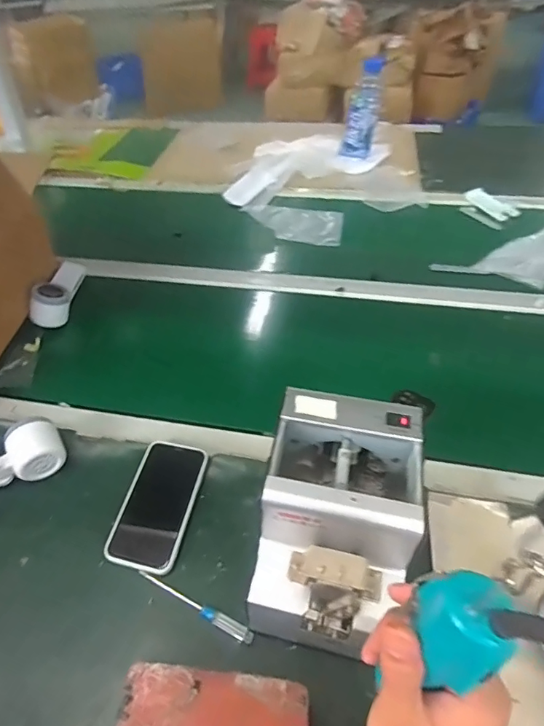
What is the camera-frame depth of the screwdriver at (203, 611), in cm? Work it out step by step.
Edges: (139, 570), (253, 641)
Physical size across the view ≈ 12.8 cm
Apparent size = √((253 − 139)² + (641 − 570)²) = 134 px
Focal length ≈ 480 px
Depth = focal length × physical size ÷ apparent size = 480 × 12.8 ÷ 134 = 45.9 cm
